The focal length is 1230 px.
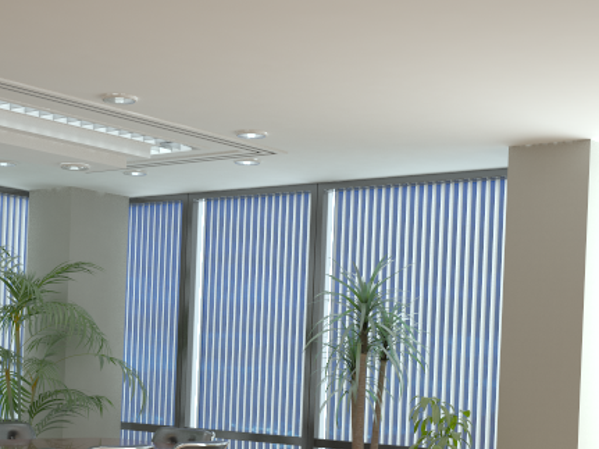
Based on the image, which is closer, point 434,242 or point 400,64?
point 400,64

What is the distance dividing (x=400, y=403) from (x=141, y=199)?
355 cm

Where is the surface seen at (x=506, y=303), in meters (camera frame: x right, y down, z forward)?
(1.47, 0.57, 8.90)

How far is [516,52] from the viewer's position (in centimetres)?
644

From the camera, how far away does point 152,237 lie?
40.5 feet

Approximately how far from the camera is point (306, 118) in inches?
323

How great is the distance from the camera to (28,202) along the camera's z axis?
12.2 metres

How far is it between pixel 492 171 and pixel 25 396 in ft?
15.3

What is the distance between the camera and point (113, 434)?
39.2 ft

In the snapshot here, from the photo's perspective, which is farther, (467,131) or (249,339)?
(249,339)

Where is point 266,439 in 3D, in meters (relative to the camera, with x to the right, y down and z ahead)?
(-0.30, 1.96, 11.07)

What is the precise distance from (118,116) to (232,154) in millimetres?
1582

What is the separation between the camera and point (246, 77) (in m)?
7.08

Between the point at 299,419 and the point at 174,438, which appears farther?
the point at 299,419

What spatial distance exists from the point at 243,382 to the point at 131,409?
1.48 meters

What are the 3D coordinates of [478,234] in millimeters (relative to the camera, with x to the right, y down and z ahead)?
(1440, 93, 10156)

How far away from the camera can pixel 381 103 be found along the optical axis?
770cm

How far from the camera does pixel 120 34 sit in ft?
20.4

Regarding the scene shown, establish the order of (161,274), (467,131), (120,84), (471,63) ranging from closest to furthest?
(471,63), (120,84), (467,131), (161,274)

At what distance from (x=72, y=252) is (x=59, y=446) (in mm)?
3149

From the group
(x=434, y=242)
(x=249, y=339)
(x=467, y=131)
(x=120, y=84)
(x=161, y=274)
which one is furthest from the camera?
(x=161, y=274)

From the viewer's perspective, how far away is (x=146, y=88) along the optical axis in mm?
7408

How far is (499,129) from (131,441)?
3804 millimetres
